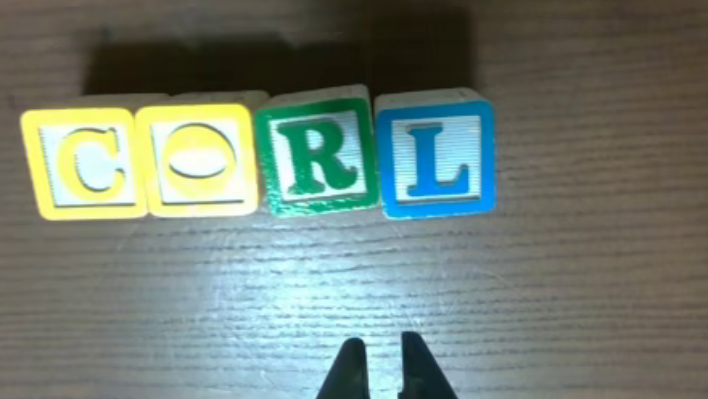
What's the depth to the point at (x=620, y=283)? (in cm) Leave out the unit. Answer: 17.7
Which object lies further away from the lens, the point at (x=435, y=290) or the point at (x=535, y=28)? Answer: point at (x=435, y=290)
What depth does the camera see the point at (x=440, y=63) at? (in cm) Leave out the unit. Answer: 15.7
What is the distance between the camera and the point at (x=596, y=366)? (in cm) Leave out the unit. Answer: 18.7
